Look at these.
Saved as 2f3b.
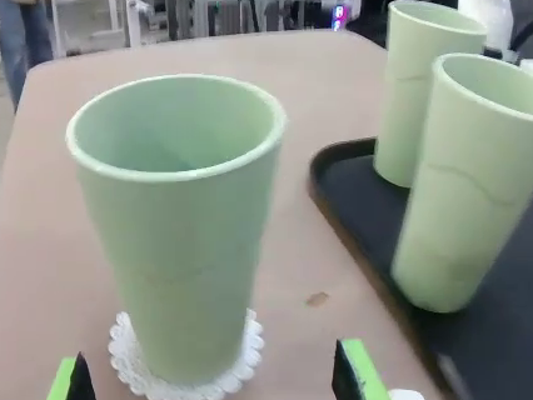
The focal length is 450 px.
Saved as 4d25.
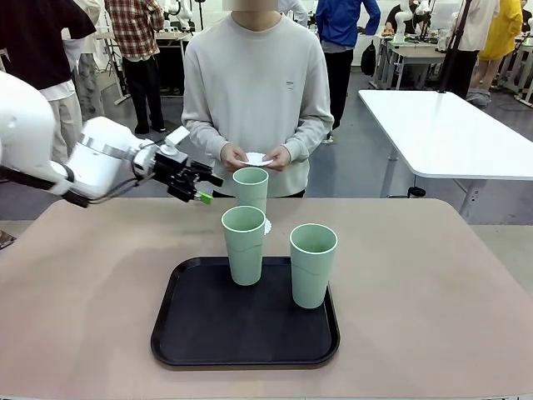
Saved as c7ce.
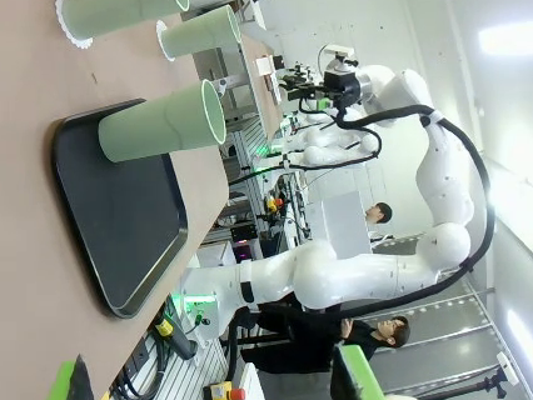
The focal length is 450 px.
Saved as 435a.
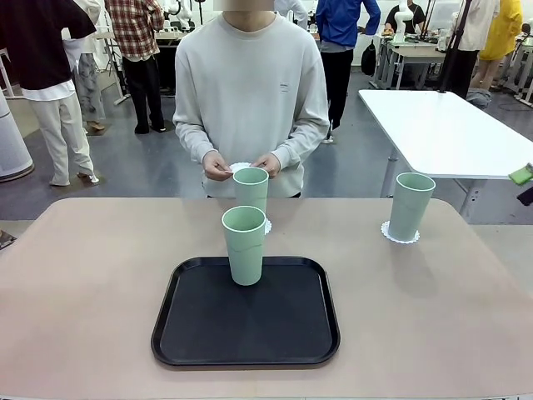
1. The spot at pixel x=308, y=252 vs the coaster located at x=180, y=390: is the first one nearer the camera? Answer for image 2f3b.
no
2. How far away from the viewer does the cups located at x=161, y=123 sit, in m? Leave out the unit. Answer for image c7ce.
0.551
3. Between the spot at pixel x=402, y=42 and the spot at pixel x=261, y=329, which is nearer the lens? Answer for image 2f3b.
spot at pixel x=261, y=329
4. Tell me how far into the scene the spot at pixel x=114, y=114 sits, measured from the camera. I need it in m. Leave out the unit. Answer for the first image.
0.194
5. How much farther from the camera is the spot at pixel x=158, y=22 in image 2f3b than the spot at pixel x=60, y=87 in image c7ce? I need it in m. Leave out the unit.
2.591
